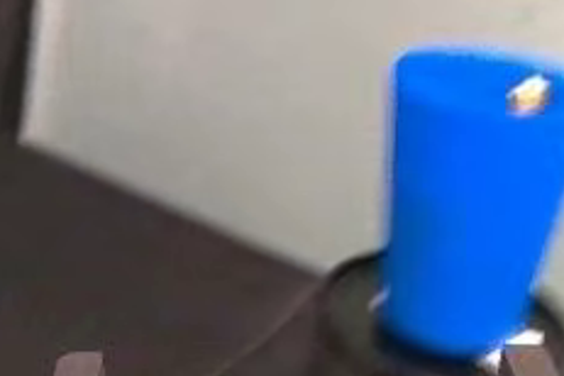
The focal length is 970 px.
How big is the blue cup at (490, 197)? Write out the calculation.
Physical size: about 9.6 cm
Edges: (481, 355), (500, 52)
Apparent size = sqrt((500 - 481)^2 + (355 - 52)^2) = 304 px
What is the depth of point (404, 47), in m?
0.81
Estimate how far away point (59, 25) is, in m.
1.04
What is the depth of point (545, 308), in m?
0.32
